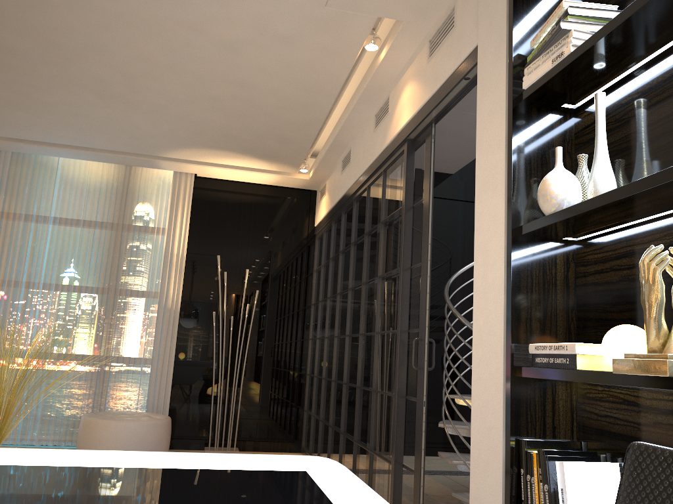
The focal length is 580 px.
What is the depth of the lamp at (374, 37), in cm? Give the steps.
Endpoints: (375, 30), (366, 50)
Physical span ≈ 12.4 cm
Span in the image = √((375 − 366)² + (50 − 30)²) = 22 px
Depth = focal length × physical span / span in the image = 580 × 12.4 / 22 = 326.9 cm
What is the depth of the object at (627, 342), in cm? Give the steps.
Endpoints: (602, 350), (646, 334)
Physical span ≈ 12.1 cm
Span in the image = √((646 − 602)² + (350 − 334)²) = 47 px
Depth = focal length × physical span / span in the image = 580 × 12.1 / 47 = 149.3 cm
